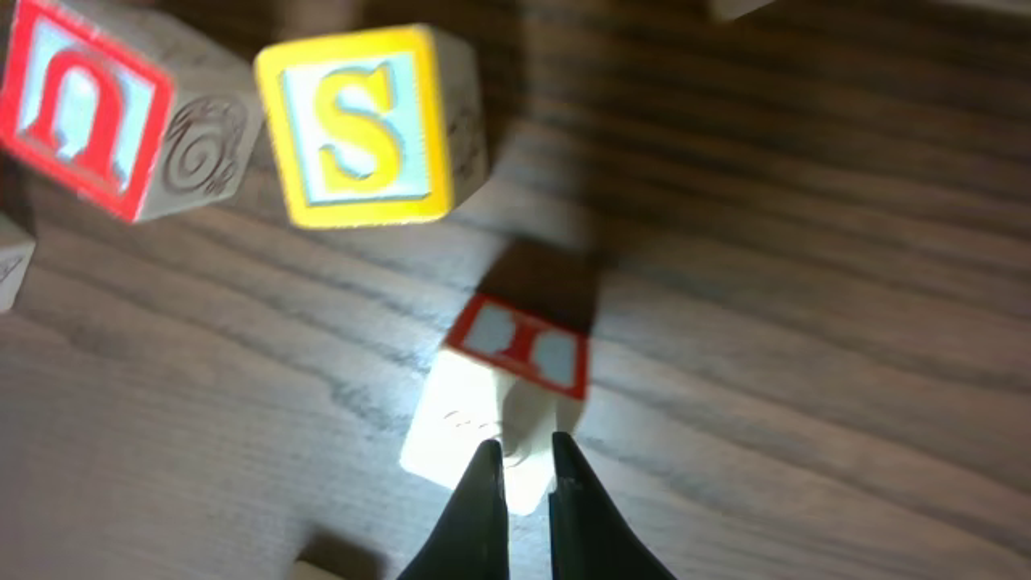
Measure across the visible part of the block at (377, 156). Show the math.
Real size ≈ 3.0 cm
Endpoints: (361, 33), (386, 224)
Size in the image = √((386 − 361)² + (224 − 33)²) = 193 px
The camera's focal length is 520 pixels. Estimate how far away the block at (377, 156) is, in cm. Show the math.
Distance from the camera = focal length × real size / size in the image = 520 × 3.0 / 193 = 8.1 cm
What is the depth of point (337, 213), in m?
0.090
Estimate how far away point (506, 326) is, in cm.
11.4
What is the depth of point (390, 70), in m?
0.080
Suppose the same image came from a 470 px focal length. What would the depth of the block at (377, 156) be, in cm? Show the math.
Distance from the camera = focal length × real size / size in the image = 470 × 3.0 / 193 = 7.3 cm
